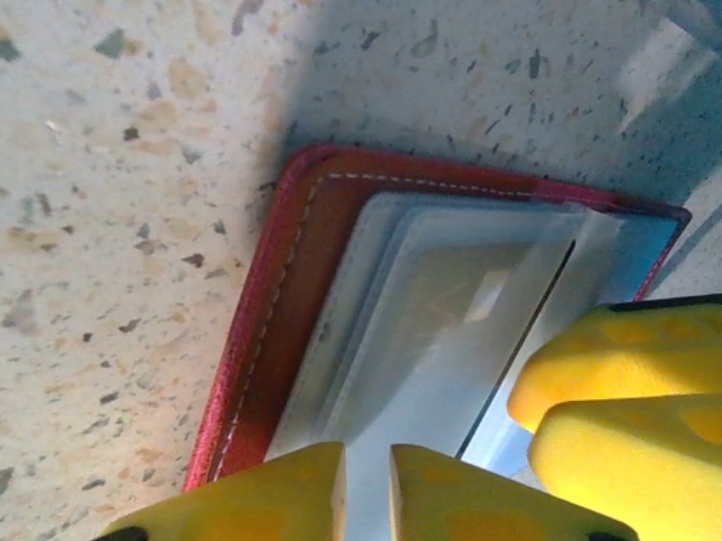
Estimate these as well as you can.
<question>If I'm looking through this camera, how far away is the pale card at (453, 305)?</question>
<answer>Approx. 10.2 centimeters</answer>
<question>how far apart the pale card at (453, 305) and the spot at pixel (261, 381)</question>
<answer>Approx. 3.9 centimeters</answer>
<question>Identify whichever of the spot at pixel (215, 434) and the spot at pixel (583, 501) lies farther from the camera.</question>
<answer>The spot at pixel (583, 501)</answer>
